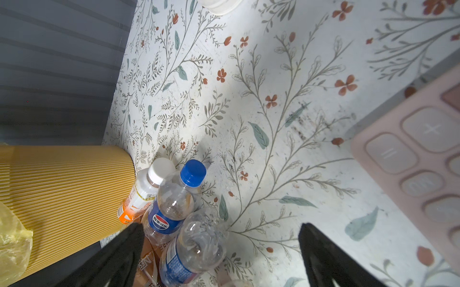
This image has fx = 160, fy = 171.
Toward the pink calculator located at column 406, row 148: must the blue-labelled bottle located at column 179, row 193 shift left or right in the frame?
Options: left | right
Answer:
right
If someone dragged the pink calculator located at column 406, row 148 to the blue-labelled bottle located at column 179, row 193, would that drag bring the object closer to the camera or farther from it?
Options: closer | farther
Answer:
farther
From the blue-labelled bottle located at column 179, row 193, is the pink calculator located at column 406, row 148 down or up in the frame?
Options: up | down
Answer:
up
